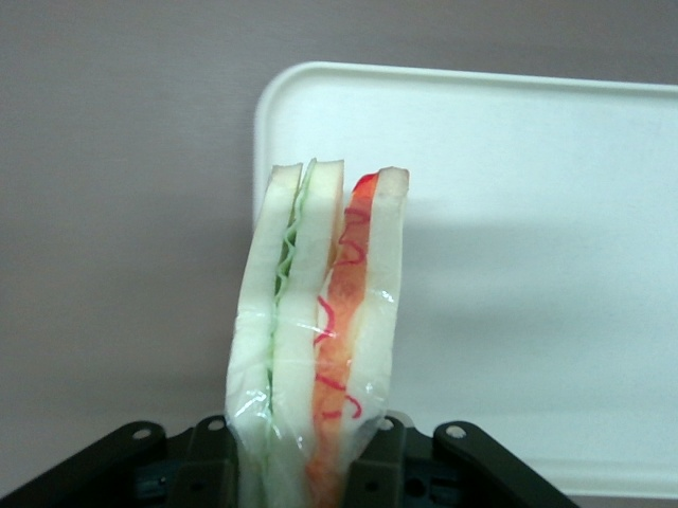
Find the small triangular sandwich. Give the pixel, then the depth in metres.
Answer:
[319, 338], 0.107 metres

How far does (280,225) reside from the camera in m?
0.127

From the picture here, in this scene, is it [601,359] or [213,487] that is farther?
[601,359]

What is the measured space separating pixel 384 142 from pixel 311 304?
6.14 inches

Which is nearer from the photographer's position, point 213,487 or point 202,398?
point 213,487

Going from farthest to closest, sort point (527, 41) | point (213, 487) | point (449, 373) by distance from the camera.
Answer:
point (449, 373) > point (527, 41) > point (213, 487)

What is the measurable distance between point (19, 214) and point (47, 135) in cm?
5.2

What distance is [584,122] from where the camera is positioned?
24.1cm

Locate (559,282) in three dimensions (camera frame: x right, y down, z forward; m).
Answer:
(0.139, 0.014, 0.261)

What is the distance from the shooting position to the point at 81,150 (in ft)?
0.796

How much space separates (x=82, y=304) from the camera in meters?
0.264

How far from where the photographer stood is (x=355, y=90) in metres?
0.234

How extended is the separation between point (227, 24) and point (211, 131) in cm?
5.9

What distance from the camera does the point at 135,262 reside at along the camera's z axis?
25.8 centimetres

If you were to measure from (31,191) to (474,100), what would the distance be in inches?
10.62

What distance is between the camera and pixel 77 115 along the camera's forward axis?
0.781ft

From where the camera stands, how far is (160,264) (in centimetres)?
25.8

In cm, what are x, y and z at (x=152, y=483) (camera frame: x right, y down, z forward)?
(-4.8, 5.7, 10.3)
